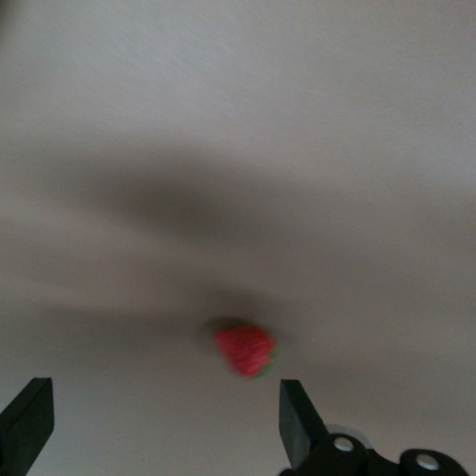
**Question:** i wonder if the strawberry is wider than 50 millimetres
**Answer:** Nope.

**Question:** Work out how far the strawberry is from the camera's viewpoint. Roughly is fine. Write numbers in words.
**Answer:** Two hundred forty-three millimetres.

